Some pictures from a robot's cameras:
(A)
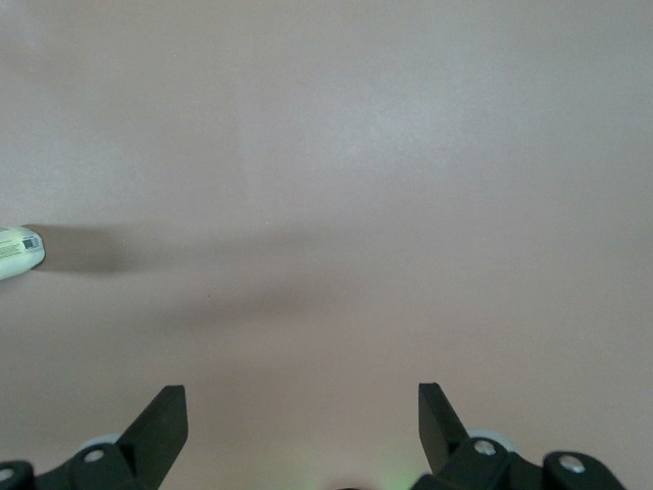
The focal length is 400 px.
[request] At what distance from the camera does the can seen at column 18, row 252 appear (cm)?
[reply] approximately 56.0 centimetres
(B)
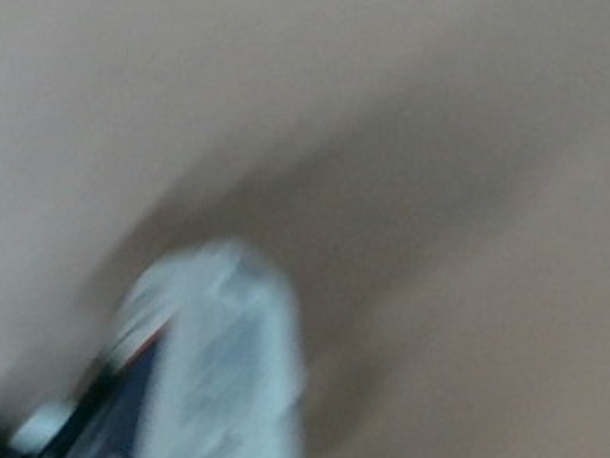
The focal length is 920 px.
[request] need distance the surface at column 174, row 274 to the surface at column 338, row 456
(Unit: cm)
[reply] approximately 13.9 centimetres
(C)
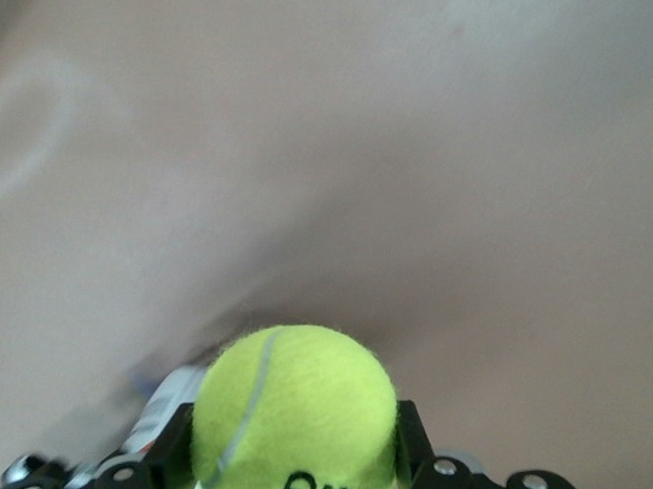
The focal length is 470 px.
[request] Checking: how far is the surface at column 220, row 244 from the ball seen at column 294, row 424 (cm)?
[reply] approximately 36.3 centimetres
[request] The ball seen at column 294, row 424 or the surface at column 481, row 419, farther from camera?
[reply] the surface at column 481, row 419
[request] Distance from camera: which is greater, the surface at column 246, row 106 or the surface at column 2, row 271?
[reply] the surface at column 2, row 271
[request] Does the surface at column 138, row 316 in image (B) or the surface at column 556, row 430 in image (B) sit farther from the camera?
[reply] the surface at column 556, row 430 in image (B)
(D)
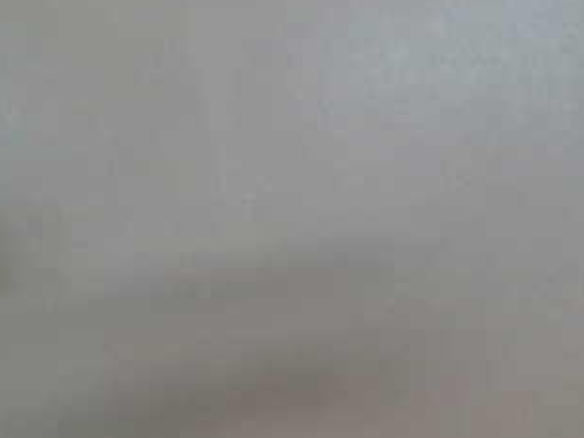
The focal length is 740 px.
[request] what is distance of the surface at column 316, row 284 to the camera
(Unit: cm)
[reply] approximately 65.0 centimetres
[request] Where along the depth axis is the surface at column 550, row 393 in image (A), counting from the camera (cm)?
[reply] approximately 67.4 centimetres
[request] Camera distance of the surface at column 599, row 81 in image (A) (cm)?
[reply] approximately 57.8 centimetres
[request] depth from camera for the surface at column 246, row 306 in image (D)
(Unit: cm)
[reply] approximately 66.0 centimetres
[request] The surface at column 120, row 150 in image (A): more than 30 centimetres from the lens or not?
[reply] yes
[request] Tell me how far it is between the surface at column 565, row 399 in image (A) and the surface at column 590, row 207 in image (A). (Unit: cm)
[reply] approximately 33.1 centimetres
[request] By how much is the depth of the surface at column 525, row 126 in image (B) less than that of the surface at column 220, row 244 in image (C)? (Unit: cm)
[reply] 7.7 centimetres
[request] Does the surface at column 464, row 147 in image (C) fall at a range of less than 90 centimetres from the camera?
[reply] yes
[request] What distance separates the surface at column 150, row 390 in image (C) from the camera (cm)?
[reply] approximately 53.8 centimetres
